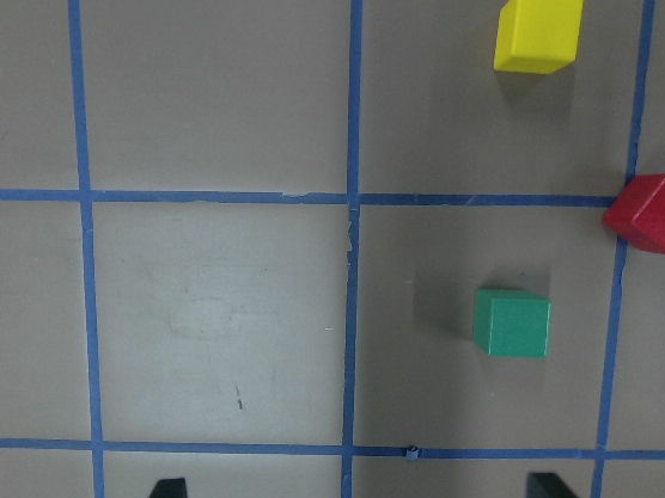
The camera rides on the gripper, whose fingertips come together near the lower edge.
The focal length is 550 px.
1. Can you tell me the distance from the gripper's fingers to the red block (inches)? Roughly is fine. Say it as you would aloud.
Sixteen inches.
